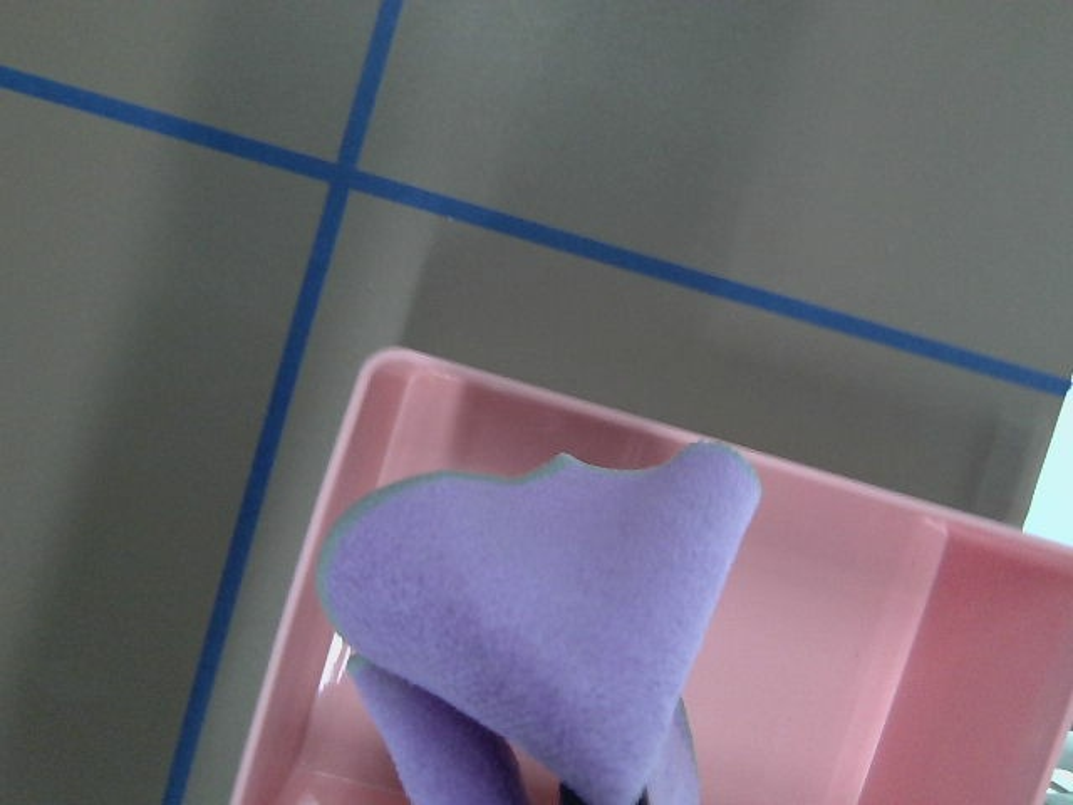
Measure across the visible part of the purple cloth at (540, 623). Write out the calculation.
Physical size ≈ 8.6 cm
Edges: (332, 623), (710, 623)
Size in pixels = 710 - 332 = 378 px
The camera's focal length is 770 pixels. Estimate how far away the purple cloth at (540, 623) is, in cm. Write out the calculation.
Depth = focal length * physical size / size in pixels = 770 * 8.6 / 378 = 17.5 cm
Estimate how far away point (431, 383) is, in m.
0.392
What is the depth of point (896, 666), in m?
0.425
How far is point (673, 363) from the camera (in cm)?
40.7
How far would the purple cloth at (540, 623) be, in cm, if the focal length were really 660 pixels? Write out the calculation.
Depth = focal length * physical size / size in pixels = 660 * 8.6 / 378 = 15.0 cm
